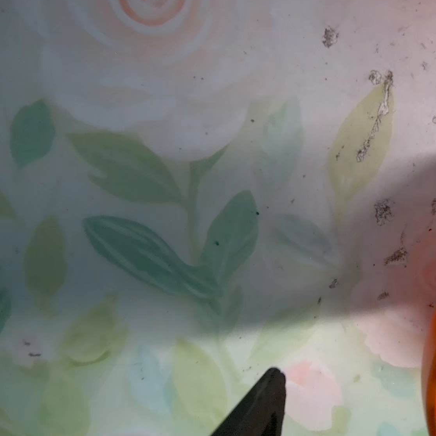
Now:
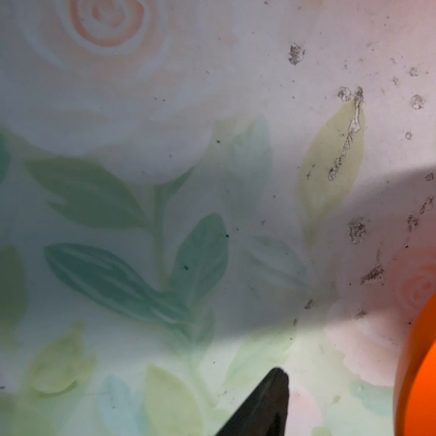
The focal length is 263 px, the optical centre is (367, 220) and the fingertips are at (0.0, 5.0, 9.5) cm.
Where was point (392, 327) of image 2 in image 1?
[413, 308]
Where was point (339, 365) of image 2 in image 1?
[360, 344]
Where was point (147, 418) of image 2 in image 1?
[174, 390]
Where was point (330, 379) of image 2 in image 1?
[352, 358]
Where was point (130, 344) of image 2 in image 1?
[161, 316]
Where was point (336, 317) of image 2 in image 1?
[359, 297]
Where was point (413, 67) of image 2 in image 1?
out of view
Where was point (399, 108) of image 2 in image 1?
[427, 93]
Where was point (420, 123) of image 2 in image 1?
out of view
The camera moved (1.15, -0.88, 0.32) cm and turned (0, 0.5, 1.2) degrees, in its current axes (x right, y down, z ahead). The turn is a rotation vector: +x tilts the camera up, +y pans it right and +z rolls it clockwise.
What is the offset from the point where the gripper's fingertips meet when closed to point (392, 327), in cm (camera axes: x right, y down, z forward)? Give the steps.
In image 1: (413, 308)
Lens distortion: small
Corrected for the turn = (413, 308) rotated by (0, -0.5, -1.2) degrees = (412, 307)
Disparity in x = 412 - 392 = 20 px
Pixels from centre = 412 - 367 = 45 px
Depth = (focal length * move right - pixels from centre * move ahead) / disparity = (263 * 1.15 - 45 * 0.32) / 20 = (302.45 - 14.4) / 20 = 288.05 / 20 = 14.4 cm
Right of the camera ≈ 1.4 cm
Down from the camera ≈ 5.4 cm
From the fingertips = (right, down, depth) - fingertips = (1.4, 5.4, 14.4) - (0.0, 5.0, 9.5) = (1.4, 0.4, 4.9) cm
Would the fingertips close on that exact spot? no
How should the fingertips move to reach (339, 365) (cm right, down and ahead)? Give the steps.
In image 1: (360, 344)
Lens distortion: small
Corrected for the turn = (360, 344) rotated by (0, -0.5, -1.2) degrees = (360, 344)
Disparity in x = 360 - 339 = 21 px
Pixels from centre = 360 - 367 = -7 px
Depth = (focal length * move right - pixels from centre * move ahead) / disparity = (263 * 1.15 - (-7) * 0.32) / 21 = (302.45 - (-2.24)) / 21 = 304.69 / 21 = 14.5 cm
Right of the camera ≈ -1.5 cm
Down from the camera ≈ 7.4 cm
From the fingertips = (right, down, depth) - fingertips = (-1.5, 7.4, 14.5) - (0.0, 5.0, 9.5) = (-1.5, 2.4, 5.0) cm
Would the fingertips close on that exact spot? no
